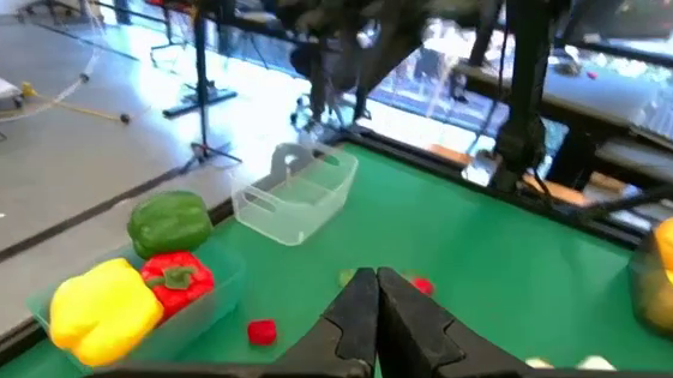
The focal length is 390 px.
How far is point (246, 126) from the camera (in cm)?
294.0
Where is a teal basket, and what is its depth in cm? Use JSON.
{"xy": [192, 322], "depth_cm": 40.2}
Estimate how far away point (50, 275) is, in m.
1.532
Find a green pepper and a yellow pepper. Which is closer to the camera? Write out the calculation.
Green pepper: at (170, 223), depth ≈ 41.6 cm
Yellow pepper: at (106, 310), depth ≈ 30.2 cm
Depths: 30.2 < 41.6
Closer: yellow pepper
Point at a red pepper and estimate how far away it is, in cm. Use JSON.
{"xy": [178, 277], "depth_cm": 39.6}
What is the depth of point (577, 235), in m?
0.718
